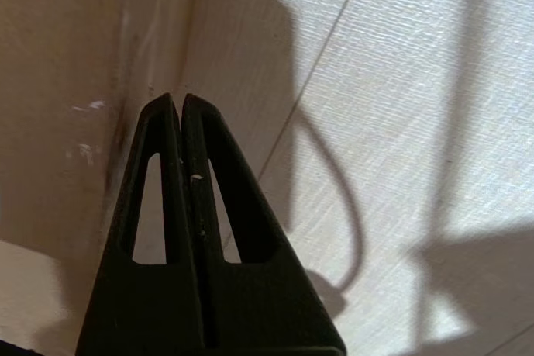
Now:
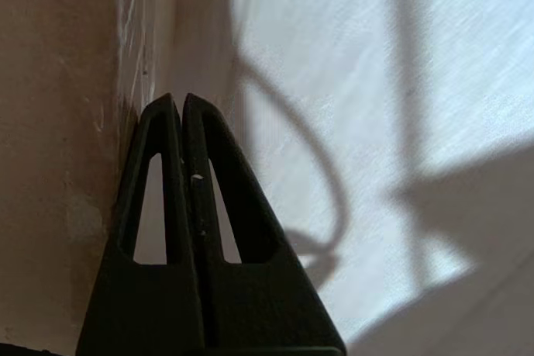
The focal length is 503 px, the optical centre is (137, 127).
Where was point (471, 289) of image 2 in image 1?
[466, 351]
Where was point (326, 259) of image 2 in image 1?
[336, 301]
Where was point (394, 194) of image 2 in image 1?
[413, 251]
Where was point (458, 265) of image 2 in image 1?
[458, 326]
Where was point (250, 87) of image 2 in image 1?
[302, 134]
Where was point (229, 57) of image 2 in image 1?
[288, 104]
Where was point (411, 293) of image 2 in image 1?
[409, 346]
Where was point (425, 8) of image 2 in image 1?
[479, 88]
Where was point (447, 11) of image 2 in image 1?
[499, 94]
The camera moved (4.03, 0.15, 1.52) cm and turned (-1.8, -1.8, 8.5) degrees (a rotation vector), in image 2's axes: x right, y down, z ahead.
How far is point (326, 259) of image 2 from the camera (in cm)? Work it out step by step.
In image 1: (336, 301)
Lens distortion: small
Corrected for the turn = (336, 301) rotated by (1.8, 1.8, -8.5) degrees = (375, 253)
Shift in x = 375 - 326 = 49 px
Pixels from centre = 375 - 137 = 238 px
Depth = (focal length * move right - pixels from centre * move ahead) / shift = (503 * 4.03 - 238 * 1.52) / 49 = (2027.09 - 361.76) / 49 = 1665.33 / 49 = 34.0 cm
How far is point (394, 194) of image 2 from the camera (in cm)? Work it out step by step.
In image 1: (413, 251)
Lens distortion: small
Corrected for the turn = (413, 251) rotated by (1.8, 1.8, -8.5) degrees = (447, 193)
Shift in x = 447 - 394 = 53 px
Pixels from centre = 447 - 137 = 310 px
Depth = (focal length * move right - pixels from centre * move ahead) / shift = (503 * 4.03 - 310 * 1.52) / 53 = (2027.09 - 471.2) / 53 = 1555.89 / 53 = 29.4 cm
